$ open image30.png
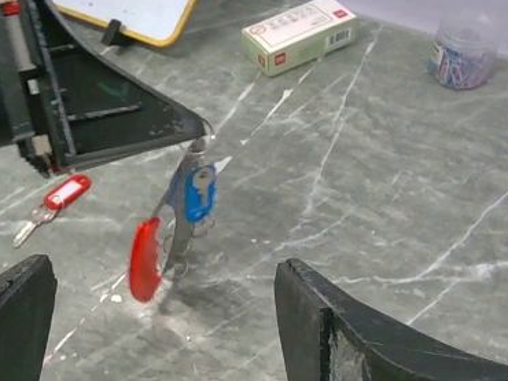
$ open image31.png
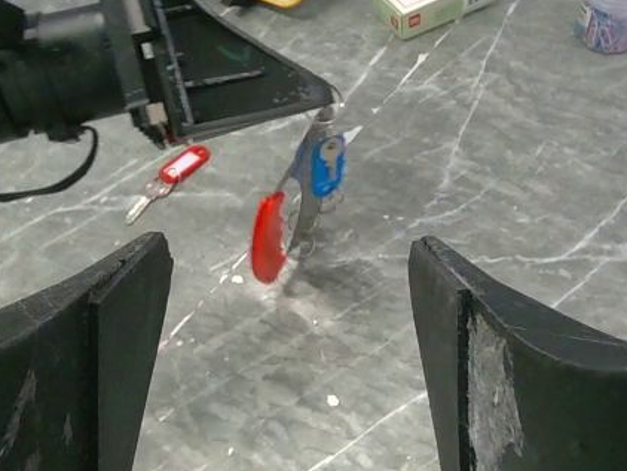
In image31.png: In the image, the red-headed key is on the left.
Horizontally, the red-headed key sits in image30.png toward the left.
